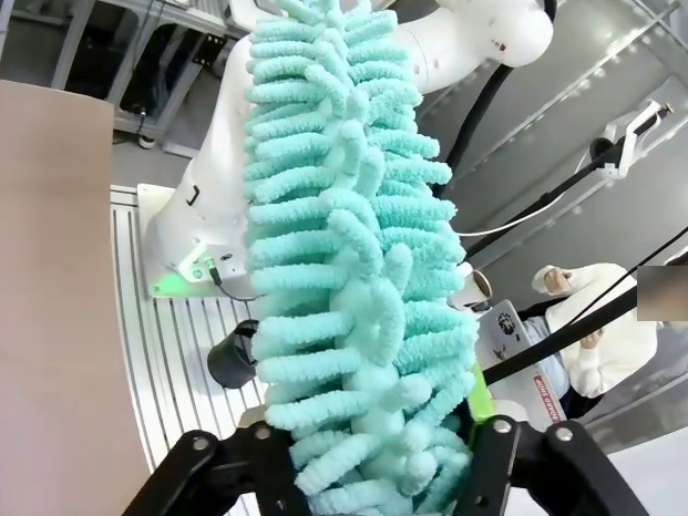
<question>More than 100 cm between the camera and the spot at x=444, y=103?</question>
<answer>Yes</answer>
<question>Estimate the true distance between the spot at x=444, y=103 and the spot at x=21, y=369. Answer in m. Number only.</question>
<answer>2.878</answer>
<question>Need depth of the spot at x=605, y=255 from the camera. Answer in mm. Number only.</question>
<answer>2050</answer>
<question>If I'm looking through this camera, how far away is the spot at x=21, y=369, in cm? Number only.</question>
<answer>30.1</answer>
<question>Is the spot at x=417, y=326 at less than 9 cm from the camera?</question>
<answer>No</answer>
